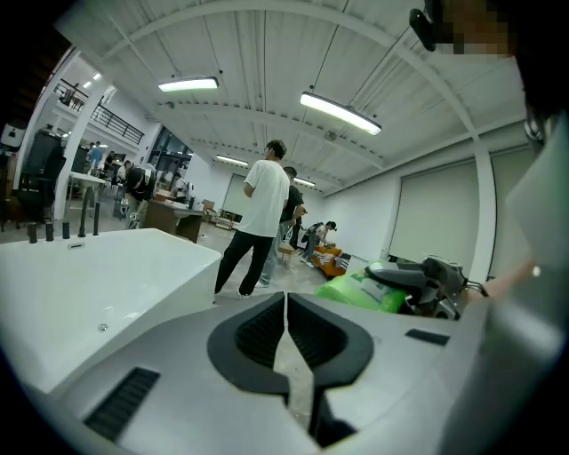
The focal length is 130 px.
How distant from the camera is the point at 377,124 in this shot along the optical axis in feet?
4.49

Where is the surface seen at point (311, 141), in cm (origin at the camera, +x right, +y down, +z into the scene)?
(63.4, -197.8, 277.2)

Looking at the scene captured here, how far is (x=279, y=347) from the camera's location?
0.87 meters

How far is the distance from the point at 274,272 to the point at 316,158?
316.2 centimetres

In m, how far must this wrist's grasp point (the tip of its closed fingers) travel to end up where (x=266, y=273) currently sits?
1.81

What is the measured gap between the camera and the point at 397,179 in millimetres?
2232

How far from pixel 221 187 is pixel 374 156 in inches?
201.69

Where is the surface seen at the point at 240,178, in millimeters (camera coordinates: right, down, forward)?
(-1737, -1950, 5033)

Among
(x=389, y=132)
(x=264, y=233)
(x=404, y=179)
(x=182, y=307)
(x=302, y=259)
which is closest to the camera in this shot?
(x=182, y=307)

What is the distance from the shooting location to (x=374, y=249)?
245.5cm

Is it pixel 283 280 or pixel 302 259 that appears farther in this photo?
pixel 302 259

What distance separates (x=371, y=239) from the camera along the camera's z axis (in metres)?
2.65

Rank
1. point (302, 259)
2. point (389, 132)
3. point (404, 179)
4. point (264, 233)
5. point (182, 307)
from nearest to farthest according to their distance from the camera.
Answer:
point (182, 307) < point (264, 233) < point (389, 132) < point (404, 179) < point (302, 259)

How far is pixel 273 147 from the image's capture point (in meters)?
1.27

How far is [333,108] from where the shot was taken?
4.498 feet

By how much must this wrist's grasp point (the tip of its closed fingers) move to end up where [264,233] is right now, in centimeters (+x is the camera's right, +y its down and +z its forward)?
(-19.0, 0.5, 112.1)

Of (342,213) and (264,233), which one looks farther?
(342,213)

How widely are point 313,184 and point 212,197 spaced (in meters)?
3.97

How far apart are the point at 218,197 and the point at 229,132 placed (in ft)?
8.59

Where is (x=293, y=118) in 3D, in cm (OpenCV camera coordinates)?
(18.5, -208.0, 215.9)

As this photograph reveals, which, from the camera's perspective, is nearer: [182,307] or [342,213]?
[182,307]

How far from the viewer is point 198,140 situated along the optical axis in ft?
12.45

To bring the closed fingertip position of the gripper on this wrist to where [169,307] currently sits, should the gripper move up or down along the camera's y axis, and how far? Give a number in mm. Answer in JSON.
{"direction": "down", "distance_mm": 260}

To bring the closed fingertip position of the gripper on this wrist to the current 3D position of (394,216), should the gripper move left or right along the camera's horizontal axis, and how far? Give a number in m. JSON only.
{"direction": "right", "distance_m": 2.201}

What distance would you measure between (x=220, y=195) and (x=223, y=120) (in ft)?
9.66

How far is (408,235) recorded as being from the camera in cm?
192.6

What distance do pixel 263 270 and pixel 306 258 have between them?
2.26m
